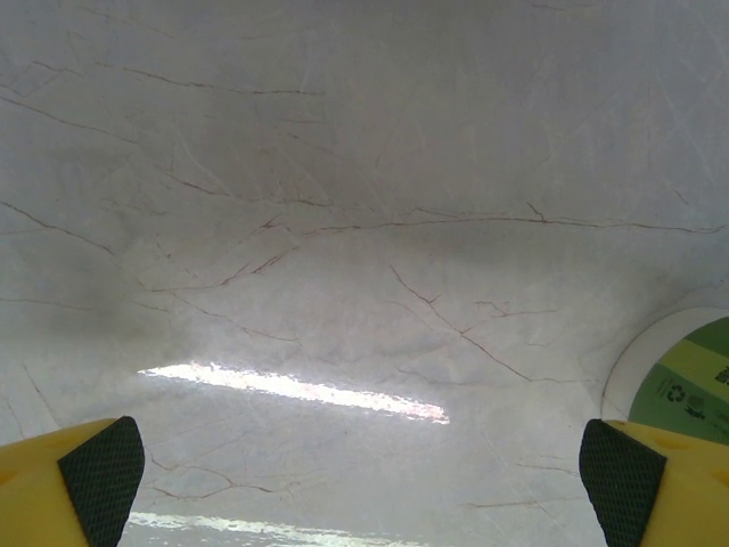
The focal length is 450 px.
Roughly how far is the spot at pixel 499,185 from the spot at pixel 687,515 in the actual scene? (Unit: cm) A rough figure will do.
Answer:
8
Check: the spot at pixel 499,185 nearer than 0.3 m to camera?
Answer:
yes
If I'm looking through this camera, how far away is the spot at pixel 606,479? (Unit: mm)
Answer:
86
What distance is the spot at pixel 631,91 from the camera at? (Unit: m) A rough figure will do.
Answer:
0.12
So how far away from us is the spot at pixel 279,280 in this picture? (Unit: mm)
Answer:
118
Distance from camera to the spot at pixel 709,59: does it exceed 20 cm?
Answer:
no
